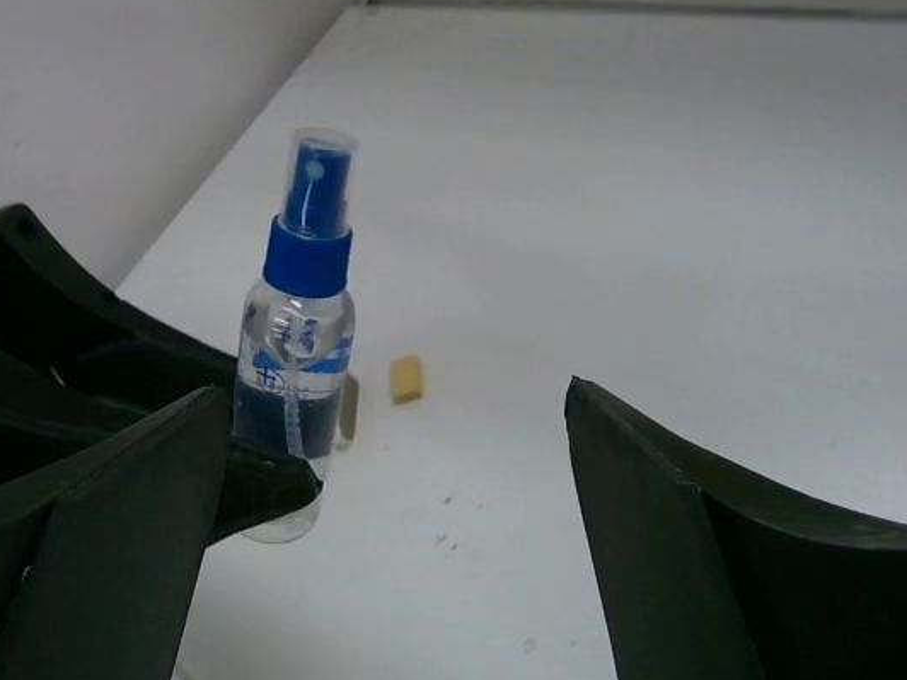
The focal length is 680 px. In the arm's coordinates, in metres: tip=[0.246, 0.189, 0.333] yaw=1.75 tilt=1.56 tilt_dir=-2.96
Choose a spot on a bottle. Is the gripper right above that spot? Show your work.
Bottle: pixel (299, 311)
Going straight down, the gripper lands at: (648, 668)
Gap right in the image ≈ -0.029 m
Gap up in the image ≈ 0.036 m
Image right, in the arm's axes = (cos(yaw), sin(yaw)) = (cos(1.75), sin(1.75)) = (-0.178, 0.984)
Image up, in the arm's axes = (-sin(yaw), cos(yaw)) = (-0.984, -0.178)
Move = gap right × image right + gap up × image up = -0.029 × (-0.178, 0.984) + 0.036 × (-0.984, -0.178) = (-0.030, -0.035) m
Goal = tip + move = (0.246, 0.189) + (-0.030, -0.035) = (0.216, 0.154) m
Distance to move = √((-0.030)² + (-0.035)²) = 0.046 m
Lined up (within 0.02 m)? 0.046 ≥ 0.02, so no
